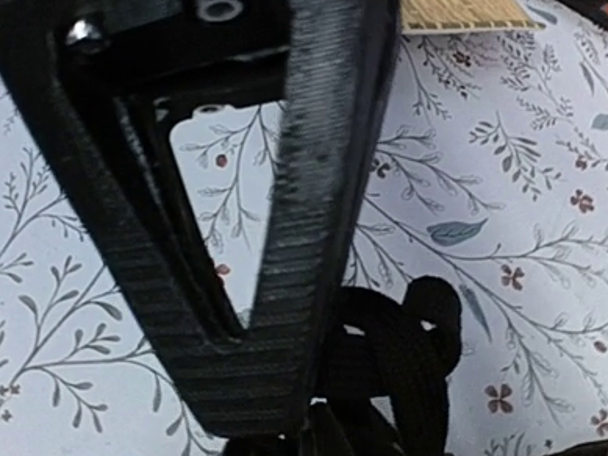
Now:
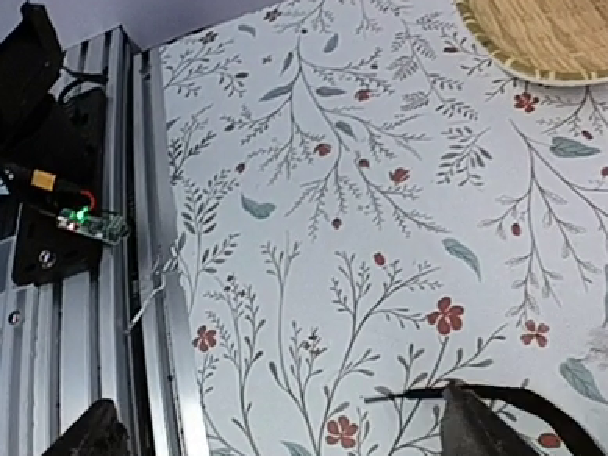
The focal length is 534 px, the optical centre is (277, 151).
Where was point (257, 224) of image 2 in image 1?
out of view
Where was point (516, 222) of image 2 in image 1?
[224, 153]
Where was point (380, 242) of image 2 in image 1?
hidden
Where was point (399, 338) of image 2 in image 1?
[58, 247]
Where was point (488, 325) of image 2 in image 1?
hidden
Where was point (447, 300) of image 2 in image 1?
hidden
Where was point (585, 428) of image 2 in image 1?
hidden
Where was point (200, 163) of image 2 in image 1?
out of view
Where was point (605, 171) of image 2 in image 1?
hidden
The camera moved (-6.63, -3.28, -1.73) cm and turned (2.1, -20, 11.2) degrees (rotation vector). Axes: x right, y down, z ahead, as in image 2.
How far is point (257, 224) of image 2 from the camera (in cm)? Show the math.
Same point in image 1: out of view, so can't triangulate
Depth ≈ 32.3 cm
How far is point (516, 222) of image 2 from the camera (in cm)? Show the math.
Same point in image 1: (224, 153)
Lens distortion: too large to triangulate
Depth ≈ 27.4 cm
